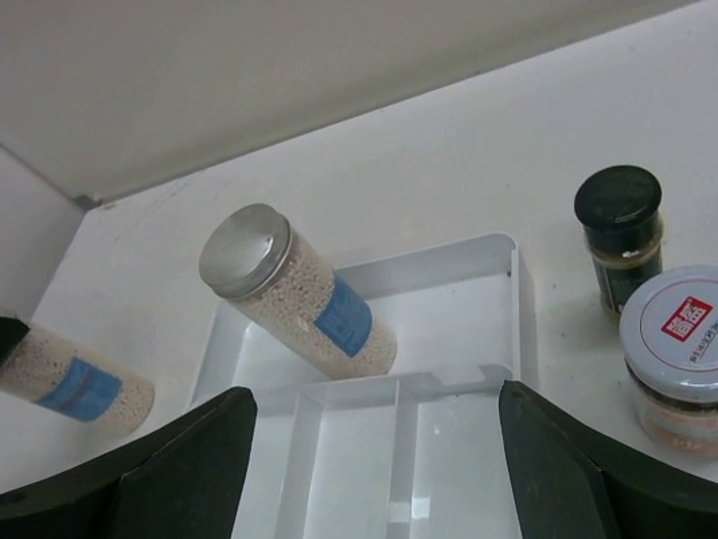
The white-lidded jar @ column 701, row 325 is located 15.3 cm from the end effector's fingertips.
The black-capped jar @ column 616, row 202 lies ahead of the gripper tips, along the gripper axis, by 13.1 cm.
The lateral correction needed for the black-capped jar @ column 616, row 202 is to the right.
